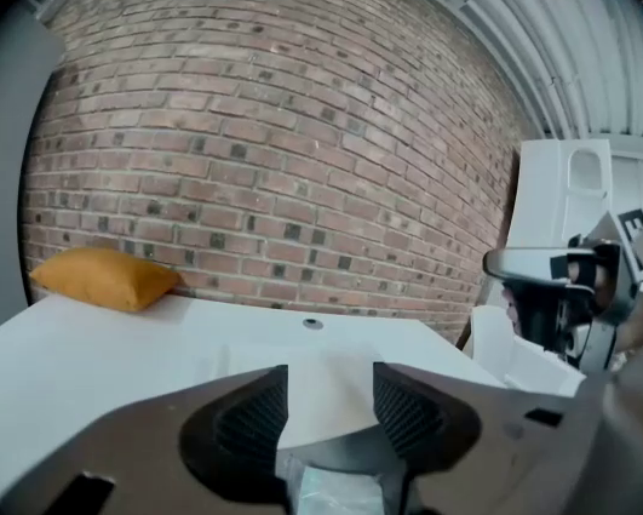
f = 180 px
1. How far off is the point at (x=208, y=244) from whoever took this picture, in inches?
About 17.7 in.
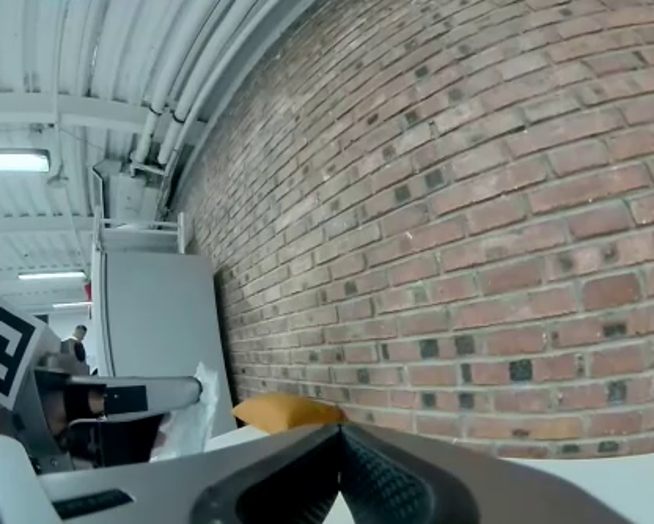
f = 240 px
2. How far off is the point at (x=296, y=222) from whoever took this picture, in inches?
About 31.8 in.
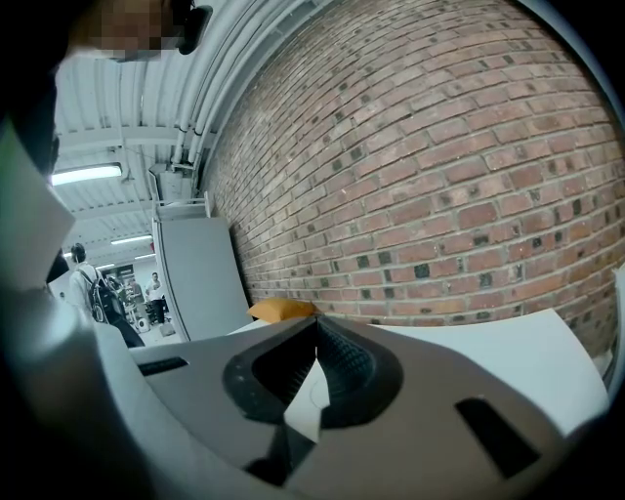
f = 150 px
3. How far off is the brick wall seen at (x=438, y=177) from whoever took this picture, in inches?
About 11.9 in.
